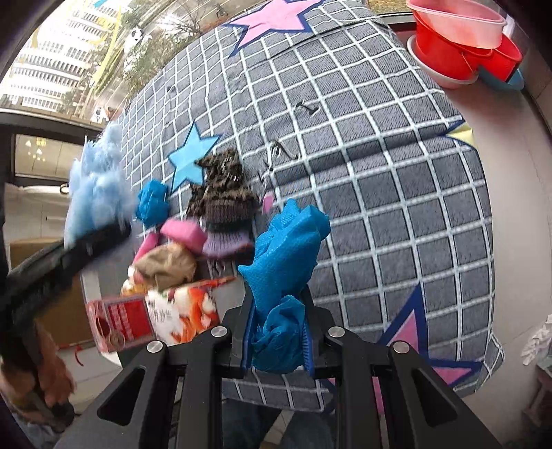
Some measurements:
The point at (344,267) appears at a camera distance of 213mm.
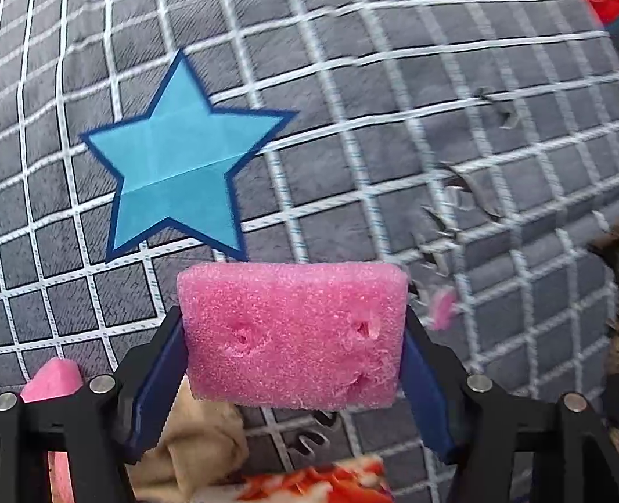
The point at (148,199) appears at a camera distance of 198mm.
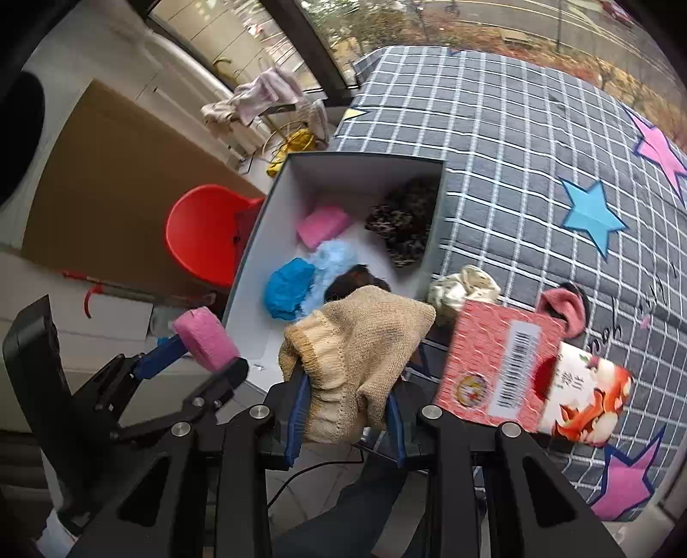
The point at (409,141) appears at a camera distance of 359mm.
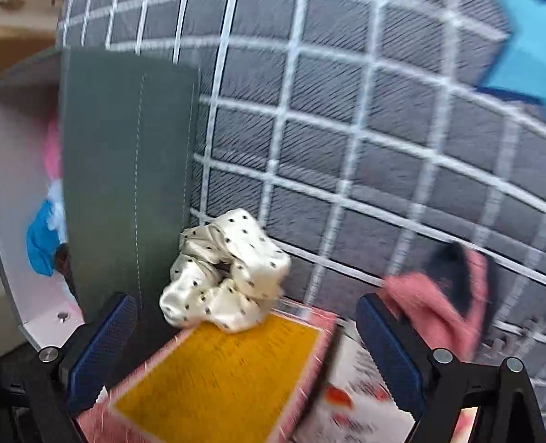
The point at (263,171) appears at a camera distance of 166mm.
